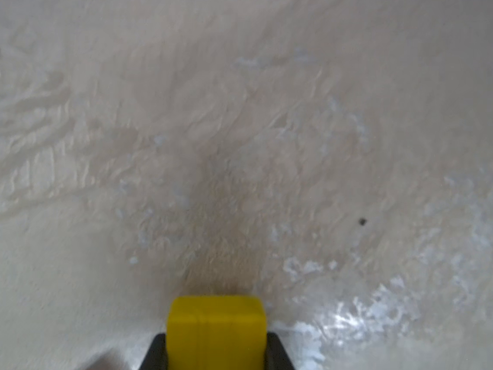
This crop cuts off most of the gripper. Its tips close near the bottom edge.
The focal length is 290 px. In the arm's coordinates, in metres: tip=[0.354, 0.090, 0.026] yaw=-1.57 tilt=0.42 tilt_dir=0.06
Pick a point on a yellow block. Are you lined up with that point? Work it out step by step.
Yellow block: pixel (216, 359)
Going straight down, the gripper lands at: (221, 356)
Error right in the image ≈ -0.001 m
Error up in the image ≈ 0.007 m
Image right, in the arm's axes = (cos(yaw), sin(yaw)) = (cos(-1.57), sin(-1.57)) = (0.001, -1.000)
Image up, in the arm's axes = (-sin(yaw), cos(yaw)) = (1.000, 0.001)
Move = error right × image right + error up × image up = -0.001 × (0.001, -1.000) + 0.007 × (1.000, 0.001) = (0.007, 0.001) m
New position = tip + move = (0.354, 0.090) + (0.007, 0.001) = (0.361, 0.091) m
Length of the move = √(0.007² + 0.001²) = 0.007 m
Lined up (within 0.02 m)? 0.007 < 0.02, so yes
